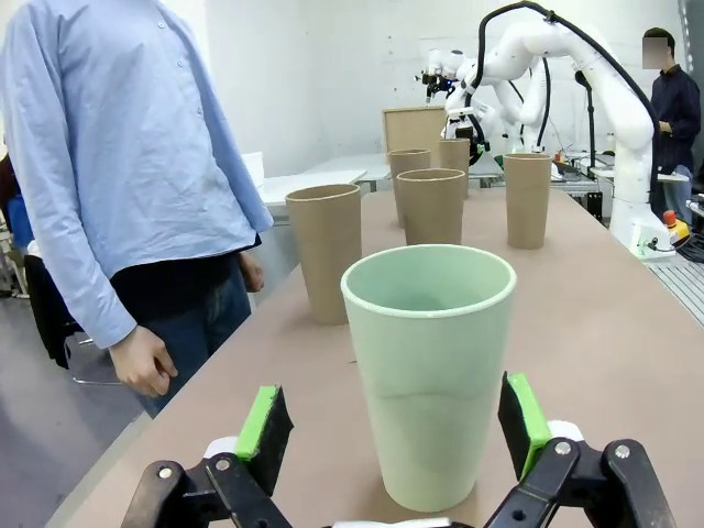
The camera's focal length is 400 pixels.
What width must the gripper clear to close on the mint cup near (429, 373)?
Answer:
about 2.8in
